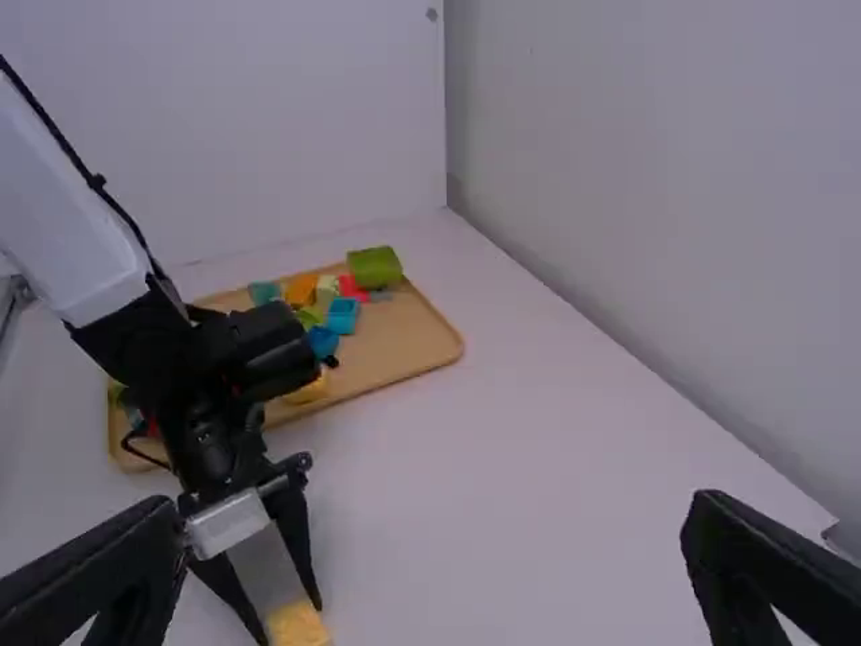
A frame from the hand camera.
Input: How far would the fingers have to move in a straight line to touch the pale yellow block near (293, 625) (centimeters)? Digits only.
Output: 33.0
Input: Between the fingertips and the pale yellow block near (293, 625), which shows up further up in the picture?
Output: the fingertips
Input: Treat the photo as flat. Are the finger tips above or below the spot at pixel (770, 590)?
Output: above
